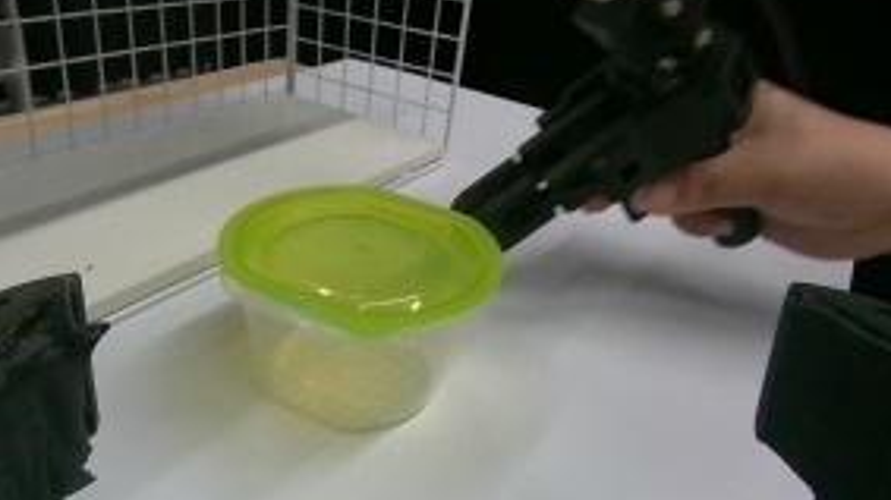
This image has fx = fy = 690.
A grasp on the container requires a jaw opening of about 9.0 centimetres.
